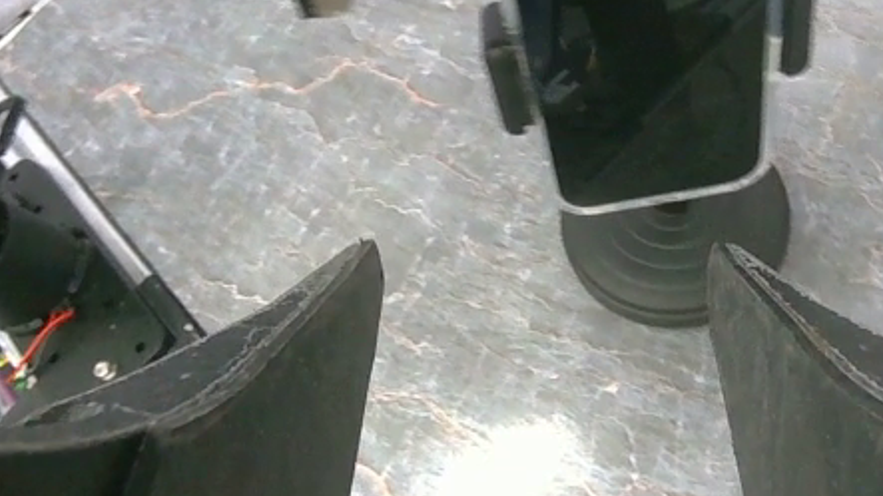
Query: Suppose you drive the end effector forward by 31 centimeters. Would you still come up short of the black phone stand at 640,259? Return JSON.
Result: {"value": false}
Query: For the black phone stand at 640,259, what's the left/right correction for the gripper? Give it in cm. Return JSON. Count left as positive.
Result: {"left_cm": -4.4}
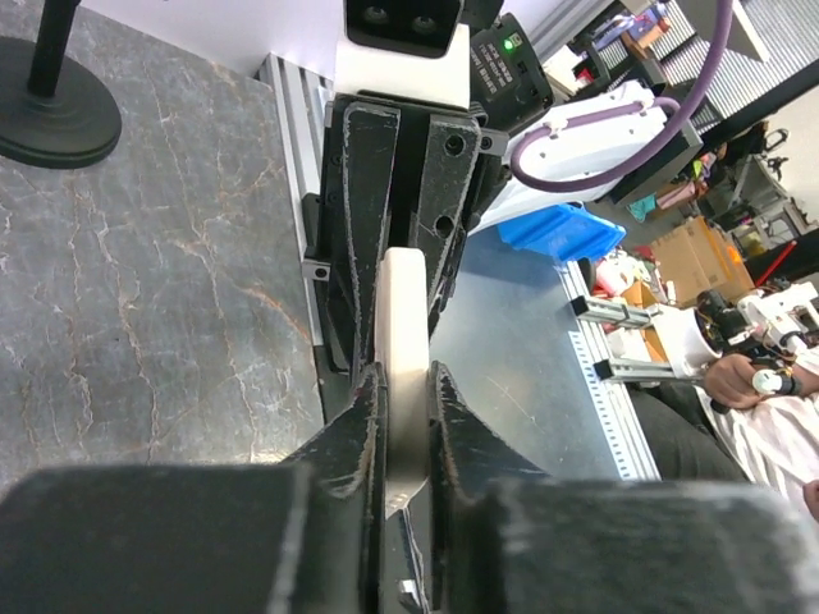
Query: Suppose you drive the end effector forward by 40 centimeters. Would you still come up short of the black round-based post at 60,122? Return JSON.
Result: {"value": false}
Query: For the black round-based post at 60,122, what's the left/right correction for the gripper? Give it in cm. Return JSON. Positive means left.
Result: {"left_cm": 26.9}
